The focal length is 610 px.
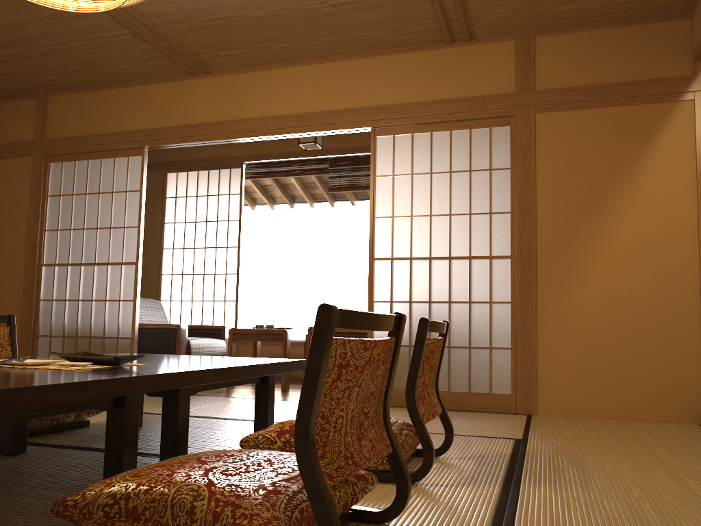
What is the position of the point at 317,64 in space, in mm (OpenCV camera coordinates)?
(-245, -1552, 4478)

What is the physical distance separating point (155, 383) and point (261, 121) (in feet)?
10.3

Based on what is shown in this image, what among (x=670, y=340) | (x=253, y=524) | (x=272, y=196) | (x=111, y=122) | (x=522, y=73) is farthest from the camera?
(x=272, y=196)

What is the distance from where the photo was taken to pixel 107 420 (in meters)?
1.83

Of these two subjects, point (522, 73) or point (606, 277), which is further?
point (522, 73)

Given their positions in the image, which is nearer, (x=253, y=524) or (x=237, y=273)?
(x=253, y=524)

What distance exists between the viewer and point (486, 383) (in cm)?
701

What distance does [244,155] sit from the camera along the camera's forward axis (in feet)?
21.3

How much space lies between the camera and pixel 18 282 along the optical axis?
5.14 metres

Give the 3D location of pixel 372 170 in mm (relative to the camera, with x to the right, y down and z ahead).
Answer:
(152, -741, 4286)

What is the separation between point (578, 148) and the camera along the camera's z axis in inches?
152

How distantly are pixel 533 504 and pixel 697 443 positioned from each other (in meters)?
1.57

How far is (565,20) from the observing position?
3880 mm

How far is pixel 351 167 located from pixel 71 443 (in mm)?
4228

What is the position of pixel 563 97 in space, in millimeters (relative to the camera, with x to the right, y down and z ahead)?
(1370, -1141, 3901)

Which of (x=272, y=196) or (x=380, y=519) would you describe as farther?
(x=272, y=196)

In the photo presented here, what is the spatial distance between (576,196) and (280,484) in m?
3.09

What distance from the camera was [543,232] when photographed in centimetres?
387

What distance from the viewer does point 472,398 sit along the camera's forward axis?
12.9ft

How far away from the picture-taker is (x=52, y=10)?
12.8 ft

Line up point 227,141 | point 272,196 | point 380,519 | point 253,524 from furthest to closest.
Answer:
point 272,196 > point 227,141 > point 380,519 > point 253,524

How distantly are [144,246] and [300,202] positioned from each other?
2272 mm

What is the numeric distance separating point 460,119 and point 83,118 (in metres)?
3.16
